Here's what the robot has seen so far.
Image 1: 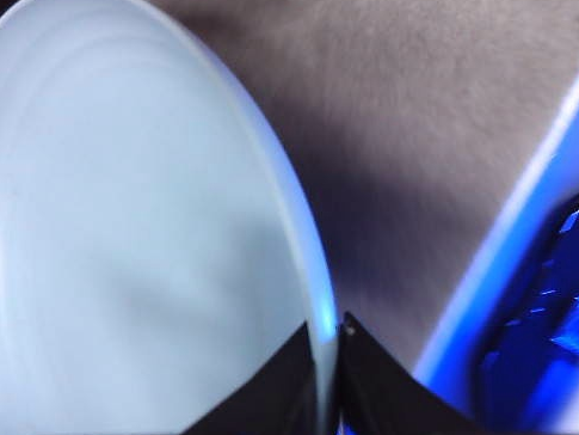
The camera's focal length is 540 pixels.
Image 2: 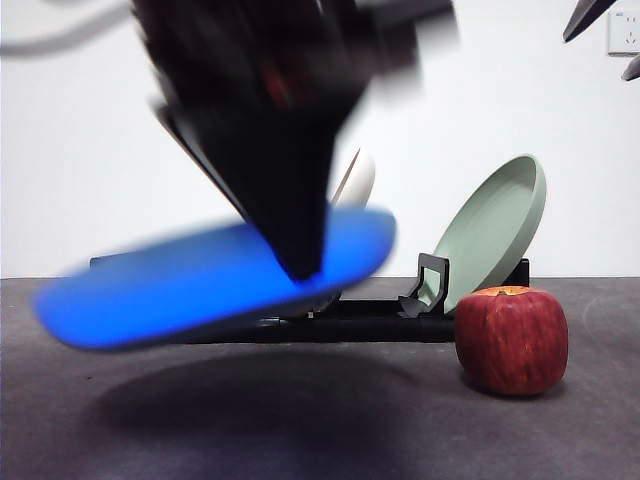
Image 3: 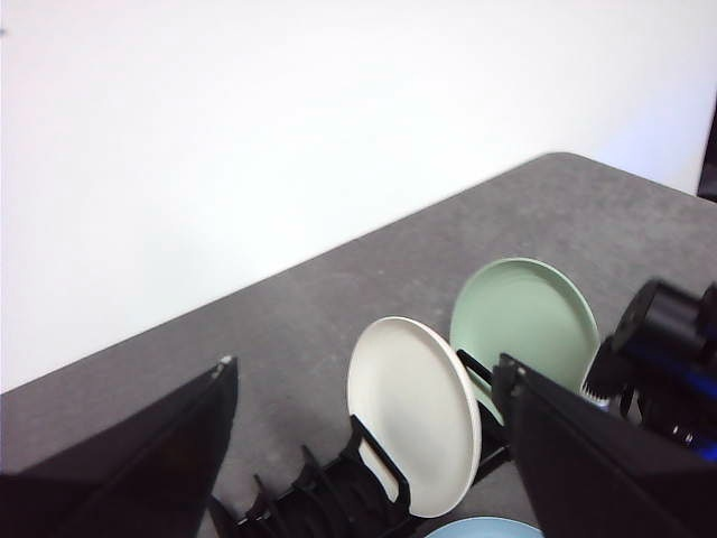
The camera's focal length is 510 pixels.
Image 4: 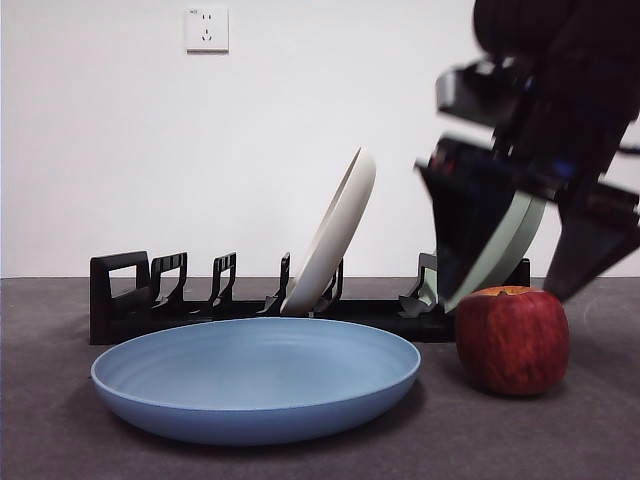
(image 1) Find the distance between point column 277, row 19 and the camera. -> Maybe 0.24 meters.
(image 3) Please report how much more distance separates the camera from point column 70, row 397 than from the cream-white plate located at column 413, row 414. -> Around 0.22 meters deeper.
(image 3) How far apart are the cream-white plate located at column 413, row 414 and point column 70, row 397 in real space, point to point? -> Roughly 0.54 meters.
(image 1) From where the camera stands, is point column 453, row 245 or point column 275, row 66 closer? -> That's point column 453, row 245.
